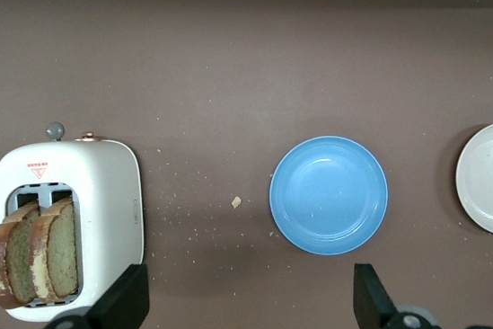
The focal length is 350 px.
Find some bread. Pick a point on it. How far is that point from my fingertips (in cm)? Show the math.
Where the fingertips would meet: at (252, 271), depth ≈ 16.4 cm
Bread: at (8, 238), depth ≈ 37.2 cm
Ahead = object depth - fingertip depth = 37.2 - 16.4 = 20.8 cm
Right of the fingertips ≈ -27.6 cm
Down from the fingertips ≈ 4.5 cm
Total distance = √(ahead² + right² + down²) = √(20.8² + (-27.6)² + 4.5²) = 34.9 cm
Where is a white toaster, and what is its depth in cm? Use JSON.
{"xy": [92, 169], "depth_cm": 43.7}
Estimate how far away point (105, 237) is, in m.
0.443
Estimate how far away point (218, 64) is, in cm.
59.8
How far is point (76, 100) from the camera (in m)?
0.587
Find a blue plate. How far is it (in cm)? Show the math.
Position in the image: (328, 191)
Edges: (269, 195), (387, 195)
Apparent size = 387 - 269 = 118 px
Real size ≈ 19.8 cm
Depth = focal length · real size / apparent size = 350 · 19.8 / 118 = 58.7 cm
